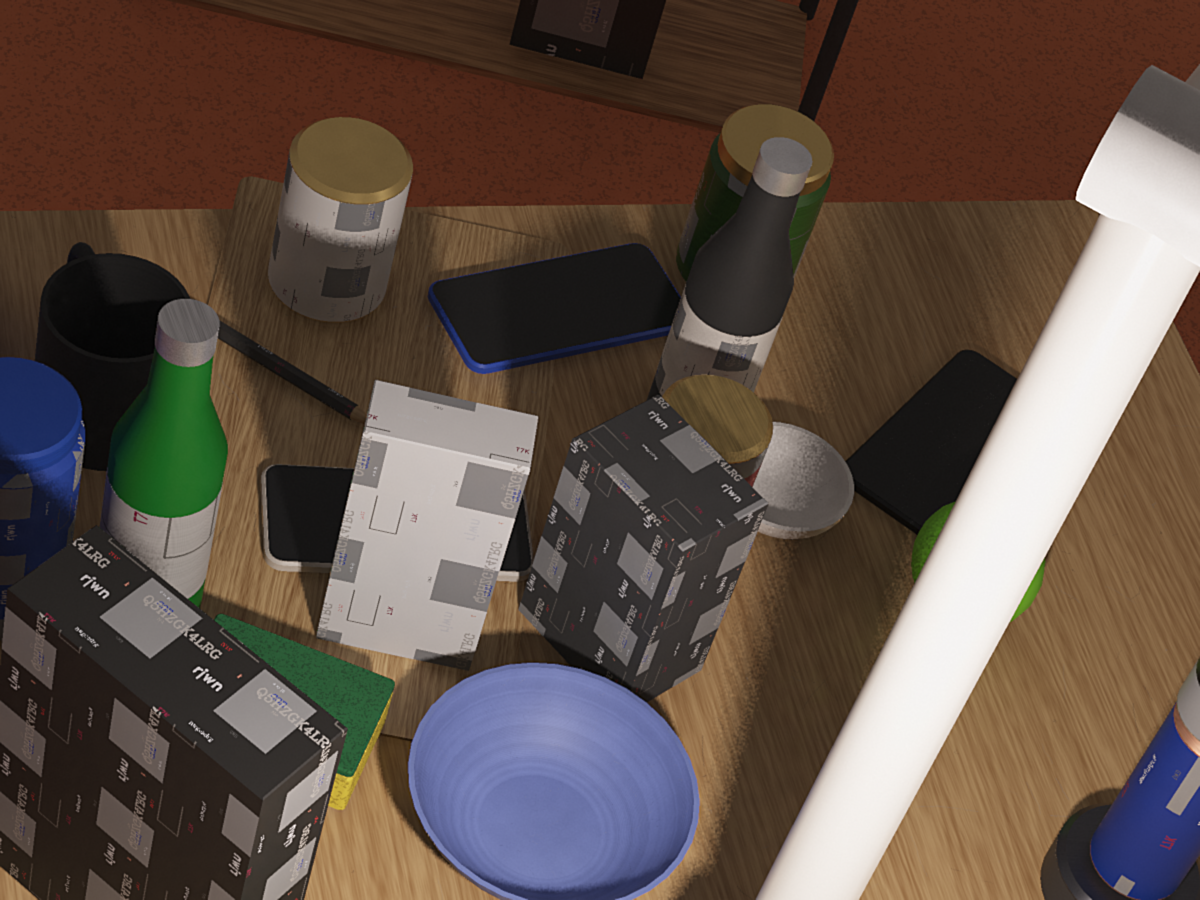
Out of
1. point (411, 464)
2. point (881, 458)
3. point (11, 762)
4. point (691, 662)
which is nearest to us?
point (11, 762)

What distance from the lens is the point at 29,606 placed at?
4.051ft

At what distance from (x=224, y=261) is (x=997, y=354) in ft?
1.665

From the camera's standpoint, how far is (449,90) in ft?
10.114

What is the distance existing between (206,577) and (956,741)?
0.439 metres

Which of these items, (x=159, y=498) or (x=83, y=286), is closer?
(x=159, y=498)

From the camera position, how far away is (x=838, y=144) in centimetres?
316.8

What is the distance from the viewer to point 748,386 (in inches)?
64.59

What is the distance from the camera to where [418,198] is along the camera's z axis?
2.955 metres

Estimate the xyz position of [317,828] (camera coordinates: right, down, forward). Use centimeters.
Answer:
(-13.2, 17.6, 128.1)

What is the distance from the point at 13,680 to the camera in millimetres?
1280

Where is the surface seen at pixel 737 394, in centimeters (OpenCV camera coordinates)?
(7.8, -3.1, 155.6)

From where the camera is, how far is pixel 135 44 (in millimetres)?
3020

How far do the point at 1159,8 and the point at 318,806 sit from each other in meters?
2.481

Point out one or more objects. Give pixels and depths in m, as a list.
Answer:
- phone (556, 307): 1.731 m
- bottle (740, 279): 1.573 m

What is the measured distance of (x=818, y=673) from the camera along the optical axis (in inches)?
62.75

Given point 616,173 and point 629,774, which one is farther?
point 616,173

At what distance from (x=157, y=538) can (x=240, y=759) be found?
0.819 feet
